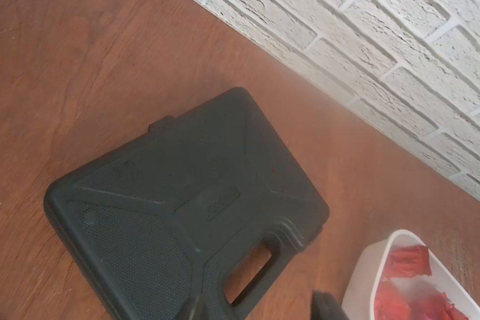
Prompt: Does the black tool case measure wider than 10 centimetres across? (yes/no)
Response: yes

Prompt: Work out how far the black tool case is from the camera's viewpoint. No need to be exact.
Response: 27 centimetres

